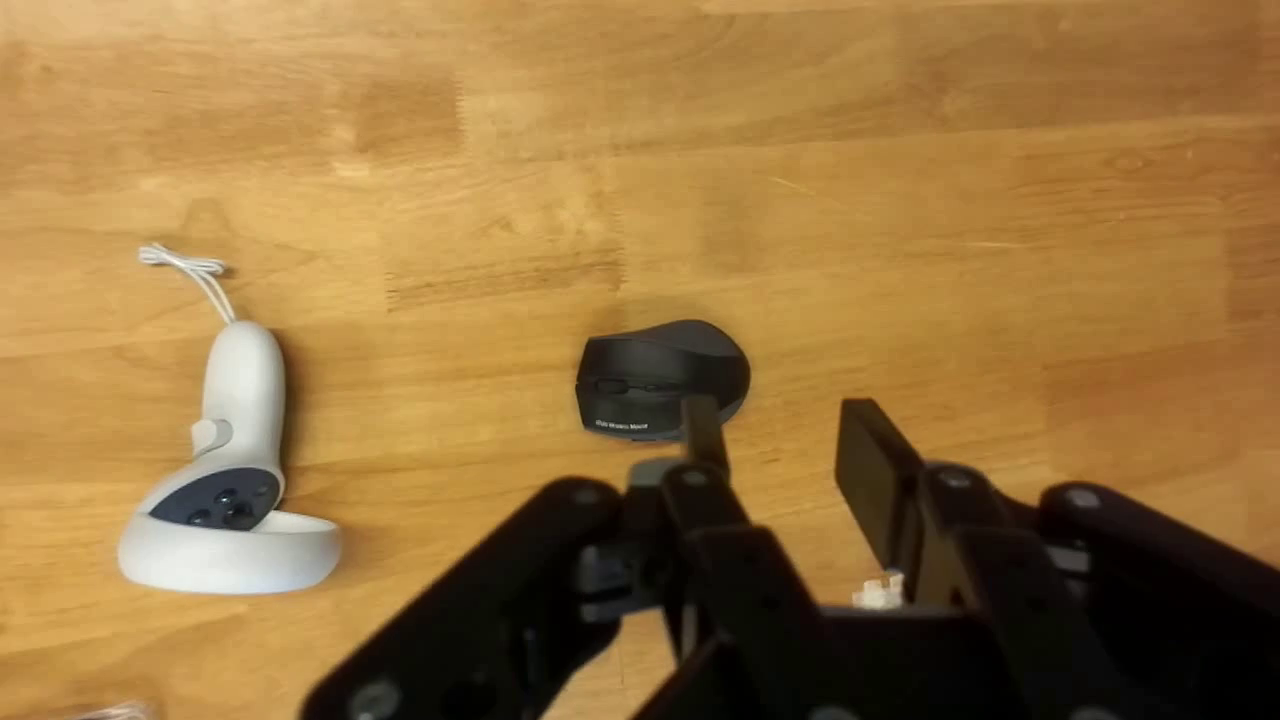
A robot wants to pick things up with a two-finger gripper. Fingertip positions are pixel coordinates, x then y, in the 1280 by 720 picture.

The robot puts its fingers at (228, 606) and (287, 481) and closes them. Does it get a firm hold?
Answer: Yes

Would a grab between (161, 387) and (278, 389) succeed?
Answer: No

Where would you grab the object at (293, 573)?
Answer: [[141, 474], [205, 603]]

